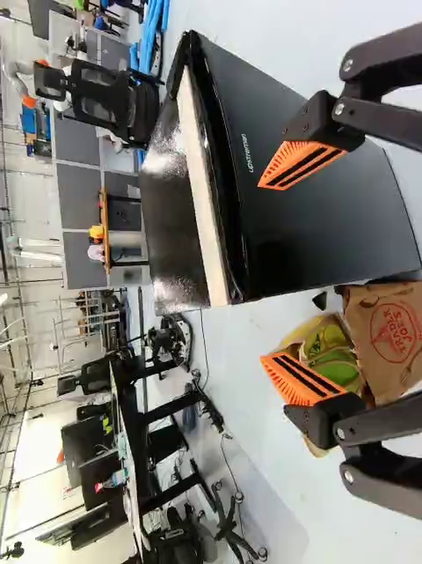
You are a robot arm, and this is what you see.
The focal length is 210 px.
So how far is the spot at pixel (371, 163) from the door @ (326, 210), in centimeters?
The distance of the spot at pixel (371, 163) from the door @ (326, 210) is about 38.7cm.
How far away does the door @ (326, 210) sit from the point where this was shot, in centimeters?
The camera sees the door @ (326, 210) at a depth of 41.8cm.
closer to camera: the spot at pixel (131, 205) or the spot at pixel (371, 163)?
Comparing the spot at pixel (131, 205) with the spot at pixel (371, 163), the nearer to the camera is the spot at pixel (371, 163).
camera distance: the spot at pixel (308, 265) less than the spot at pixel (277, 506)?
Yes
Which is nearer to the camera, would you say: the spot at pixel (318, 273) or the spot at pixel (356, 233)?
Looking at the spot at pixel (318, 273) and the spot at pixel (356, 233), what sits nearer the lens is the spot at pixel (318, 273).
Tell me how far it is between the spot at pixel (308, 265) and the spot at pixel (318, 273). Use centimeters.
distance from the spot at pixel (308, 265) to the spot at pixel (318, 273) is roughly 2.8cm
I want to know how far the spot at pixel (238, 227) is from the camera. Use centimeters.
From the viewpoint of this photo, the spot at pixel (238, 227) is 29.3cm away.
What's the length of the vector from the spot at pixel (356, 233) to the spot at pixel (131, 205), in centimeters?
In the real scene, the spot at pixel (356, 233) and the spot at pixel (131, 205) are separated by 313.8cm, point to point.
